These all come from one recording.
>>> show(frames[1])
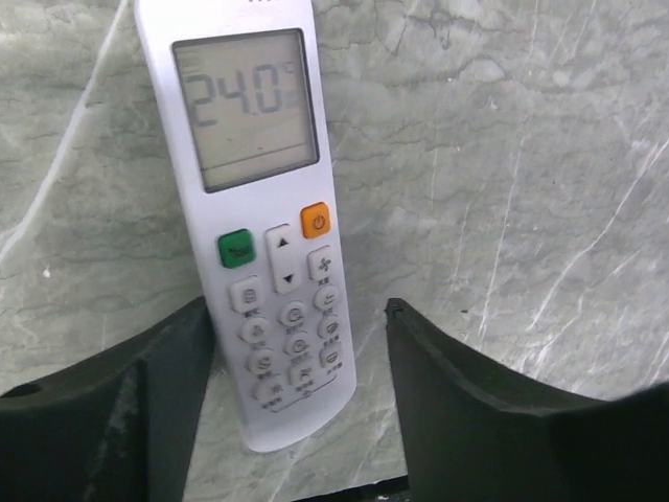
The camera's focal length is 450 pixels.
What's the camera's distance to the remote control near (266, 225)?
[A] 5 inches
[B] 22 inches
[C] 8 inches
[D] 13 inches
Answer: A
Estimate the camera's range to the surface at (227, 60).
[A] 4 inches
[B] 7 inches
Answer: A
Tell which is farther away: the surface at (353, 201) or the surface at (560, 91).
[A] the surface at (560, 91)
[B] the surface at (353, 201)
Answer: A
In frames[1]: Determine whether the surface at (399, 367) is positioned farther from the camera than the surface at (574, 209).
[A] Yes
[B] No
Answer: B
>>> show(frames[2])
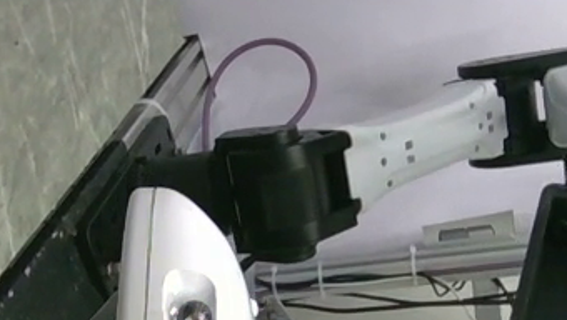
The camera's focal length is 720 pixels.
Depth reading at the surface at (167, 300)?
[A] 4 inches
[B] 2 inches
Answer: A
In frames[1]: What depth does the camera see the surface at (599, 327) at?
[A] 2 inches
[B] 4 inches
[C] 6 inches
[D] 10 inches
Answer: D
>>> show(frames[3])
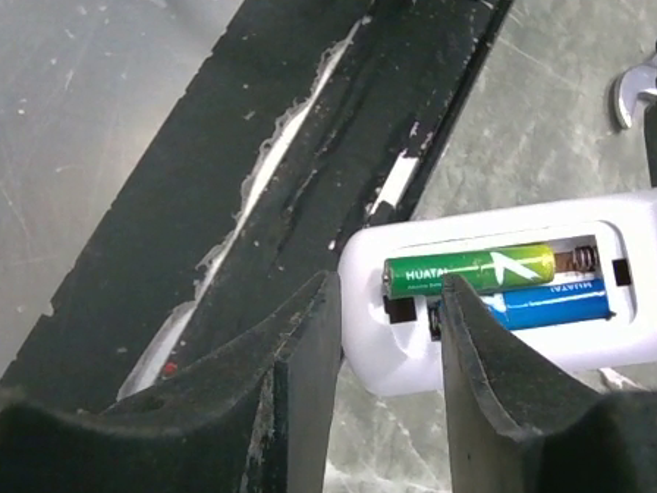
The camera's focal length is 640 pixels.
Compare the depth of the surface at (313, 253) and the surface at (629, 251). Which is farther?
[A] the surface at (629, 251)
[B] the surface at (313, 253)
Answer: B
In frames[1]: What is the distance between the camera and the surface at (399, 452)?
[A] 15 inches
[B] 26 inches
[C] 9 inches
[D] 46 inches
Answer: C
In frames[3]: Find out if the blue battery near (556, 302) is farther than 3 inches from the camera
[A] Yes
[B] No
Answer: A
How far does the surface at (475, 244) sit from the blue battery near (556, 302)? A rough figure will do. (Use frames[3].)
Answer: 1 inch
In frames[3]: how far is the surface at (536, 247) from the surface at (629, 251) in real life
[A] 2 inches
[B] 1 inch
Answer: B
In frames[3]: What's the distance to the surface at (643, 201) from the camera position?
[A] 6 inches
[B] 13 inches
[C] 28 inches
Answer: A
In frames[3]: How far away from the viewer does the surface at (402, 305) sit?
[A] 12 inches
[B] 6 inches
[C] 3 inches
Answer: B
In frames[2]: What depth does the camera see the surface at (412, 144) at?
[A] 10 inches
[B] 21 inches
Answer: B
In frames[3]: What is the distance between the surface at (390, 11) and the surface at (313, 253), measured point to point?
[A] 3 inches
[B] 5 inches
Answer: B
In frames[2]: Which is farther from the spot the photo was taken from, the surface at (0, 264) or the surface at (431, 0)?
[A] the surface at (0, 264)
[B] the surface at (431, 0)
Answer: B
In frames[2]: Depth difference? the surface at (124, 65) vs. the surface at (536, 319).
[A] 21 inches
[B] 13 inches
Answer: B
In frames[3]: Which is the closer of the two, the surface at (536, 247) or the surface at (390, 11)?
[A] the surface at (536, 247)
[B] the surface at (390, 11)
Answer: A
